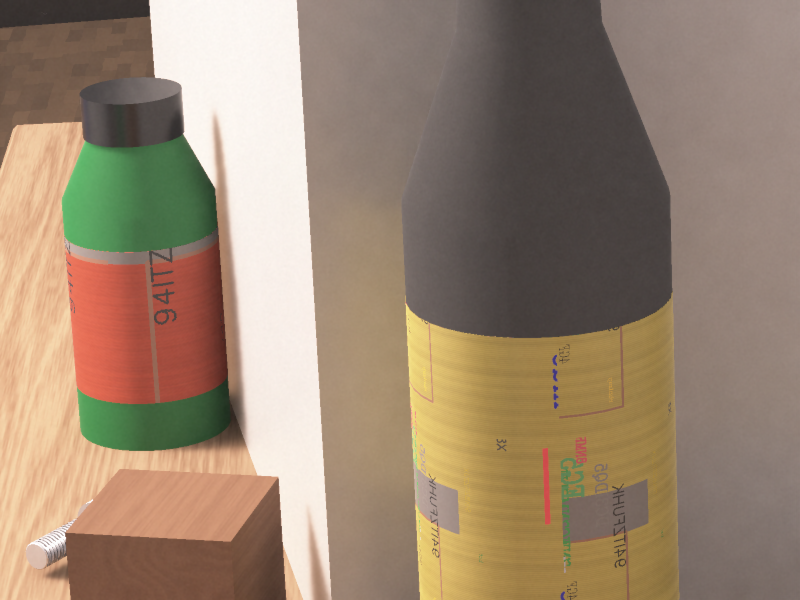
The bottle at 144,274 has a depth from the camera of 0.97 metres.
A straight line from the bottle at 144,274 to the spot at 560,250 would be 0.28 metres long.
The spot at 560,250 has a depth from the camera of 0.71 metres.
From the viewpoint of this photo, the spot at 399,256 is 0.79 metres away.
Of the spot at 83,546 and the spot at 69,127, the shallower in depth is the spot at 83,546.
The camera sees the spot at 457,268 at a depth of 0.72 metres.
